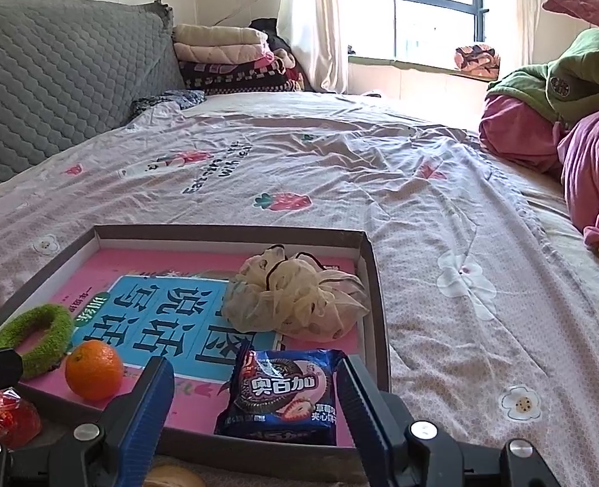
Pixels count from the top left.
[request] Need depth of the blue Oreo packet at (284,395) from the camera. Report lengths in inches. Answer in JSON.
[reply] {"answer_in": 6.7}
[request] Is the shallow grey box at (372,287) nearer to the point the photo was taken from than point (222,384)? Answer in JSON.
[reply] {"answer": false}
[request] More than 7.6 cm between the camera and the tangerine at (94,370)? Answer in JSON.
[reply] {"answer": true}
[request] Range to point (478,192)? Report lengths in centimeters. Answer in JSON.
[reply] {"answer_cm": 51.8}
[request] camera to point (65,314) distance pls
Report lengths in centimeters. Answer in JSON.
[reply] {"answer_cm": 22.9}
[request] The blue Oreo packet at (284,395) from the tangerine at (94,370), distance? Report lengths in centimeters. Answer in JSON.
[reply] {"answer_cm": 11.5}
